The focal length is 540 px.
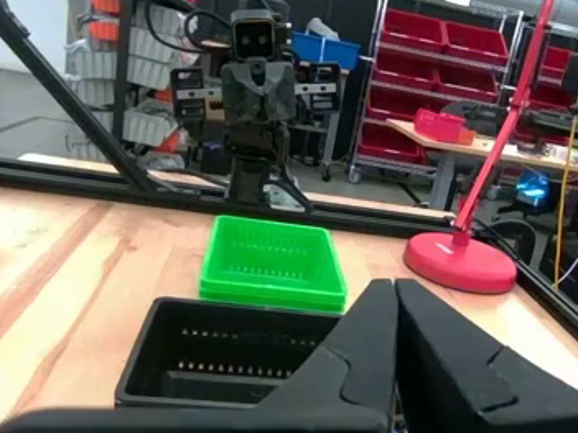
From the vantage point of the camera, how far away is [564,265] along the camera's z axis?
2828 mm

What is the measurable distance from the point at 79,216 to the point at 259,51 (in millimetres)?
295

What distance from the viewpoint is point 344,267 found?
2.082 ft

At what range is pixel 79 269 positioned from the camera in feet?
1.75

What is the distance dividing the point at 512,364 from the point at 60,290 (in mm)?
486

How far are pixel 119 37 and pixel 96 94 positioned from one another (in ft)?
1.01

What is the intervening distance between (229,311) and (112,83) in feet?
8.09

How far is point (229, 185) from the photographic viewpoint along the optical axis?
76.4 cm

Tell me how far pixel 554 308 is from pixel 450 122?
201.2cm

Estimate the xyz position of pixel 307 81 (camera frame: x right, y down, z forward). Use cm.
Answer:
(2.1, -15.0, 59.2)

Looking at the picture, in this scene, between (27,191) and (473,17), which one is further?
(473,17)

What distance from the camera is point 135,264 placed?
1.850 ft

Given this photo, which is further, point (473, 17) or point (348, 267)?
point (473, 17)

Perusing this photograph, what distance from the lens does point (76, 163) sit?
0.84 meters

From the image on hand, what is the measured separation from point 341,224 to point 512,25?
160.34 inches

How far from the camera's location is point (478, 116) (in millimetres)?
3137

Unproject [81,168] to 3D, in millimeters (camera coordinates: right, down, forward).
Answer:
(-294, -69, 791)

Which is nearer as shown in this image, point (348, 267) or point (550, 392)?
point (550, 392)

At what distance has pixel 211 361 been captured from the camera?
1.233 feet

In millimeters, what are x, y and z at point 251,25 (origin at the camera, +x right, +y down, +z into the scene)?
(-39, -203, 568)

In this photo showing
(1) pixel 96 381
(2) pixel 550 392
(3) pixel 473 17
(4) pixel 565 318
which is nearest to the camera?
(2) pixel 550 392

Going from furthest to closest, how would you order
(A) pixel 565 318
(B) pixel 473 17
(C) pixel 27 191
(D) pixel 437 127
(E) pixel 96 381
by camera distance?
1. (B) pixel 473 17
2. (D) pixel 437 127
3. (C) pixel 27 191
4. (A) pixel 565 318
5. (E) pixel 96 381

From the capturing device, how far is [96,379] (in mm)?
381
